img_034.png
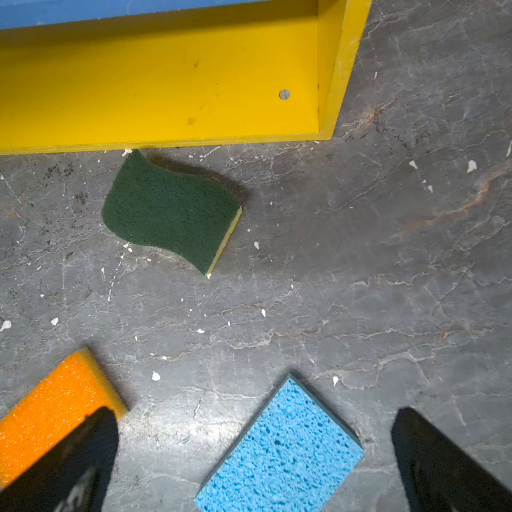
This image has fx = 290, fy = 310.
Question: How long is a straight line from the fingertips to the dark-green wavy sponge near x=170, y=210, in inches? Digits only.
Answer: 7.5

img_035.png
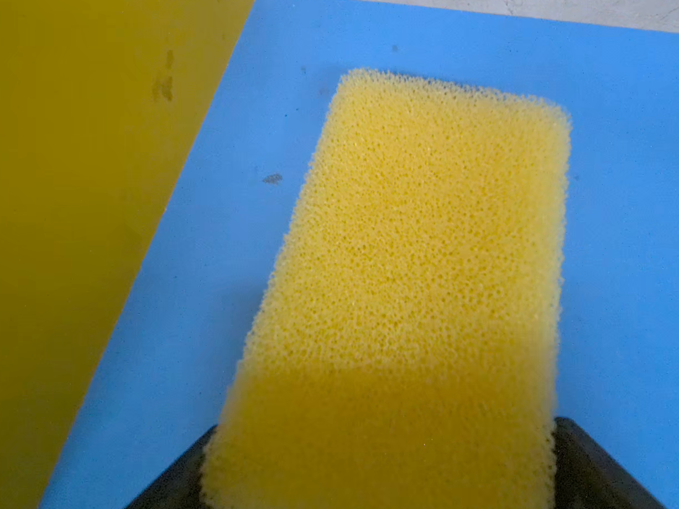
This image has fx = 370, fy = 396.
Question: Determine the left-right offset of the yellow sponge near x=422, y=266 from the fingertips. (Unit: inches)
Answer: right 0.4

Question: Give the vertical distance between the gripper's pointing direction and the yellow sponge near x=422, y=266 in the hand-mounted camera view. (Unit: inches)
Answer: up 1.6

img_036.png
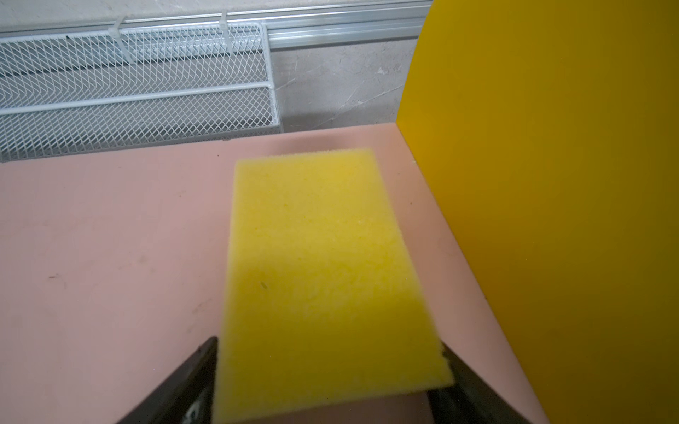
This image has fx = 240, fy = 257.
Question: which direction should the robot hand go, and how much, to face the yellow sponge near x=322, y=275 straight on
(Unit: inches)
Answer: right 0.0; up 1.1

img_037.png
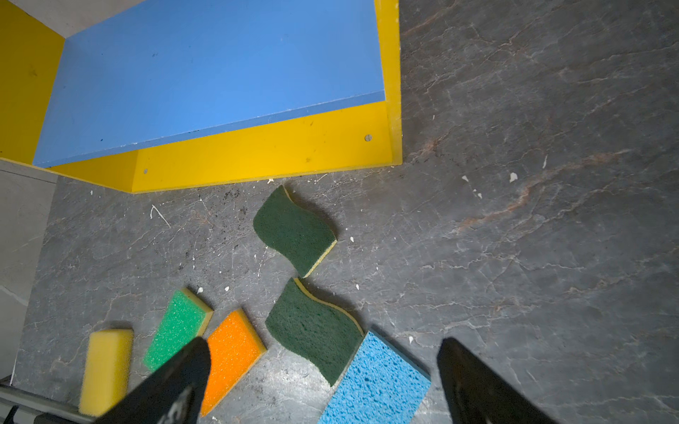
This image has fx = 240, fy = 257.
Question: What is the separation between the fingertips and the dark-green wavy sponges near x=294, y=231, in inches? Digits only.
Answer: 8.9

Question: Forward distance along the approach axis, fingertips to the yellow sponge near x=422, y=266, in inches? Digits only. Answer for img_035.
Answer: 0.7

